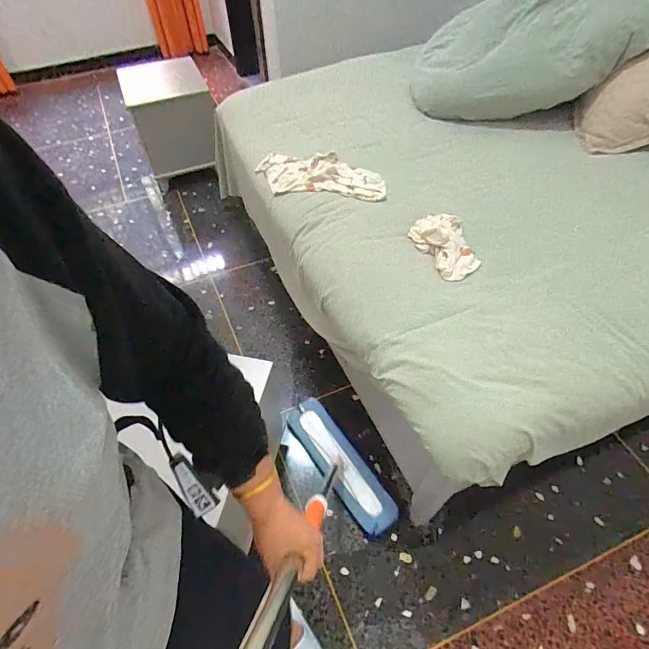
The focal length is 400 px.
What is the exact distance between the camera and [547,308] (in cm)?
92.2

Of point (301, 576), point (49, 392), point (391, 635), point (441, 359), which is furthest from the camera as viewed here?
point (391, 635)

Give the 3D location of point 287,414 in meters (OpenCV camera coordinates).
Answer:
(-0.124, 0.301, 1.292)

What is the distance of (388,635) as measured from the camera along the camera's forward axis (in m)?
0.940

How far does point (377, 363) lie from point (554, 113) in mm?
1057

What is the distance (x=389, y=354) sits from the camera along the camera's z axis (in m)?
0.866

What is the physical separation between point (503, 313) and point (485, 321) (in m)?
0.048

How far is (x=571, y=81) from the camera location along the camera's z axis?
1.290m

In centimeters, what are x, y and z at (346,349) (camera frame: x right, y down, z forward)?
(5.7, 6.9, 106.7)

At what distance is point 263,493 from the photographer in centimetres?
45.1

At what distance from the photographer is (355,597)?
989mm

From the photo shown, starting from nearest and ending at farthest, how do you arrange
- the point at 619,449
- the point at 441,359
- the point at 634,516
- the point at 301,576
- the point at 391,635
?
the point at 301,576
the point at 441,359
the point at 391,635
the point at 634,516
the point at 619,449

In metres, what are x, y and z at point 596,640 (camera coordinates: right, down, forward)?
(0.653, 0.761, 0.934)

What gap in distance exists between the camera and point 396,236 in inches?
41.59

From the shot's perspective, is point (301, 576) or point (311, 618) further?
point (311, 618)

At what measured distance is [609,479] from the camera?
1.159 meters

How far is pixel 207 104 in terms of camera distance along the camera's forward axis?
1.838 meters

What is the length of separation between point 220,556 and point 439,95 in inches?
58.04

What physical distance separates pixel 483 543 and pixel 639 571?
390 millimetres

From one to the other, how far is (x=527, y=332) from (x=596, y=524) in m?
0.664

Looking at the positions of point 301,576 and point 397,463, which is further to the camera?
point 397,463

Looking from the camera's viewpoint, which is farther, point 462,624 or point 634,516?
point 634,516

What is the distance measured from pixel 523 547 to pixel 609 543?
0.747ft
